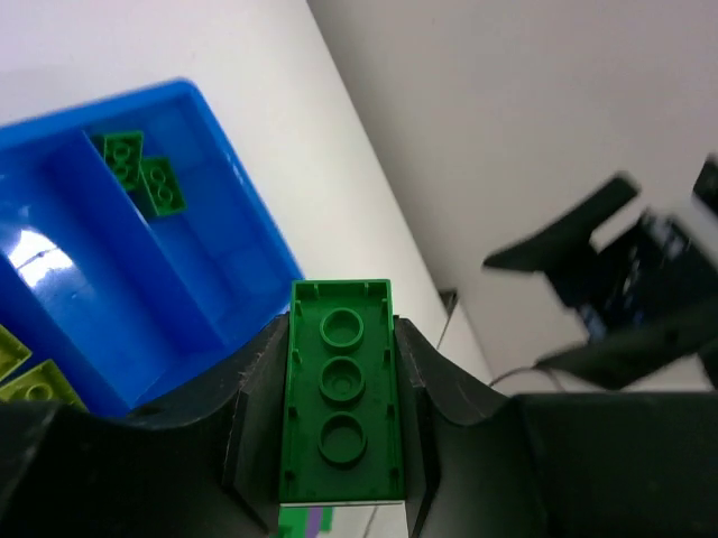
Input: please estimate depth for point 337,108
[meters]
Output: 0.67 m
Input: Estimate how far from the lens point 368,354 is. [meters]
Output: 0.13 m
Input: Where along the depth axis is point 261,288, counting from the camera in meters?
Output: 0.41 m
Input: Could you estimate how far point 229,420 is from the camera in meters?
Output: 0.07 m
